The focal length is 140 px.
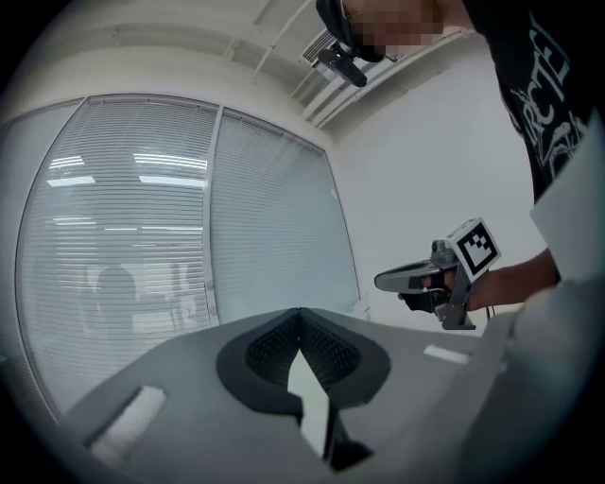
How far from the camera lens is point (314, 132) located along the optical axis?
133.8 cm

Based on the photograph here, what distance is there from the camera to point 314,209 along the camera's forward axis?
3.341 feet

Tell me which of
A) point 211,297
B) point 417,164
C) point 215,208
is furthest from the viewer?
point 417,164

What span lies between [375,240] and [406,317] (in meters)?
0.69

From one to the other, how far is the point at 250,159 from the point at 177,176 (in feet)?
1.42

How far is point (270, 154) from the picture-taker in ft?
2.91

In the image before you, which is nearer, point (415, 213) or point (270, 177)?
point (270, 177)

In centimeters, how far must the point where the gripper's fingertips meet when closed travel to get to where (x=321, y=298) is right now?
81.6

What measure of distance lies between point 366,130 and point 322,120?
0.50 meters

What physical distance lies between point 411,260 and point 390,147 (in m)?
1.07

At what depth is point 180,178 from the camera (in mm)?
497

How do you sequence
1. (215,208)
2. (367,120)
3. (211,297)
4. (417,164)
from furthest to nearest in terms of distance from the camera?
(367,120) → (417,164) → (215,208) → (211,297)

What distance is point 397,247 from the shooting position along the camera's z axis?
103.0cm

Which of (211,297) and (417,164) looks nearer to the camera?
(211,297)

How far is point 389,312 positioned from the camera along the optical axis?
1015 millimetres

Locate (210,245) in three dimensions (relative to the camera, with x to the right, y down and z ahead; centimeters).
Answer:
(-38.6, 1.6, 53.9)

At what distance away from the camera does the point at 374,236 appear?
116.0 centimetres

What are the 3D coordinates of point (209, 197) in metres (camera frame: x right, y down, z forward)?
(-0.426, -0.204, 0.573)

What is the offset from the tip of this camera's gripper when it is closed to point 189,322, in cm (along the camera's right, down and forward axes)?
(-43.9, 25.8, 30.8)

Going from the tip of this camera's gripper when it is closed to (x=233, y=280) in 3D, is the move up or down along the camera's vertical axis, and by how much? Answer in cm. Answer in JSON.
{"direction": "down", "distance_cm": 11.5}

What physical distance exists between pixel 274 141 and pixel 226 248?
2.876 ft

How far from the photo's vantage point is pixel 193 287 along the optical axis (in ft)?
1.52

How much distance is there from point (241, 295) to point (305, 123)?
1704 mm

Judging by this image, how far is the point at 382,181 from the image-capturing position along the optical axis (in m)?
1.16

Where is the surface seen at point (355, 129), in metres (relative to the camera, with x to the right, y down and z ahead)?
(0.631, -1.331, 1.372)

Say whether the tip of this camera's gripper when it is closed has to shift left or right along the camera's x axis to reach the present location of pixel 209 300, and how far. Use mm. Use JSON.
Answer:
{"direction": "left", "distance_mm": 374}

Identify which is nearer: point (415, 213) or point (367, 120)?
point (415, 213)
